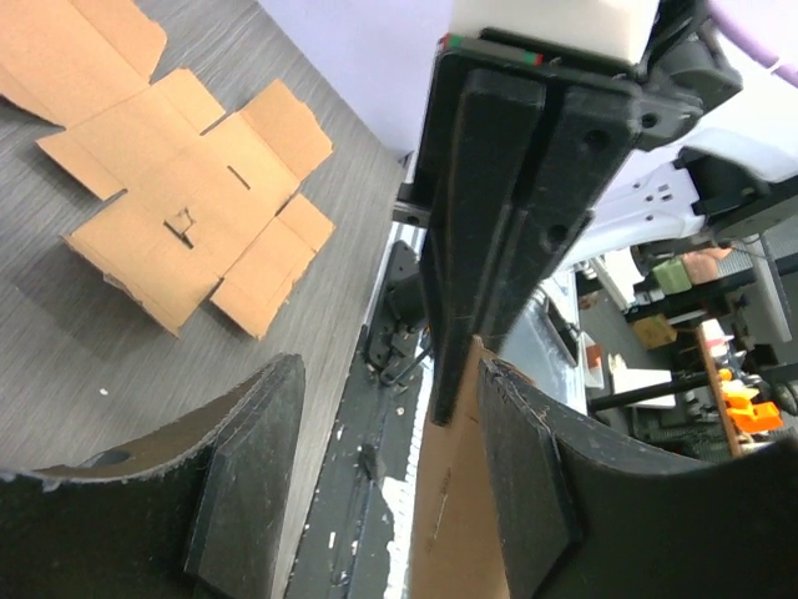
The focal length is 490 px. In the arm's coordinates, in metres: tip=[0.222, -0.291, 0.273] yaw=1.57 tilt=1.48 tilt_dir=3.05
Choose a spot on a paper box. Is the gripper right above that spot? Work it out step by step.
Paper box: pixel (203, 177)
Going straight down, the gripper lands at: (86, 488)
Offset right in the picture ≈ 0.013 m
Offset up in the picture ≈ 0.276 m
Picture right, in the arm's axes = (cos(yaw), sin(yaw)) = (cos(1.57), sin(1.57)) = (0.001, 1.000)
Picture up, in the arm's axes = (-sin(yaw), cos(yaw)) = (-1.000, 0.001)
Move = offset right × picture right + offset up × picture up = 0.013 × (0.001, 1.000) + 0.276 × (-1.000, 0.001) = (-0.276, 0.013) m
Goal = tip + move = (0.222, -0.291) + (-0.276, 0.013) = (-0.054, -0.278) m
Length of the move = √((-0.276)² + 0.013²) = 0.276 m
Lined up (within 0.02 m)? 0.276 ≥ 0.02, so no
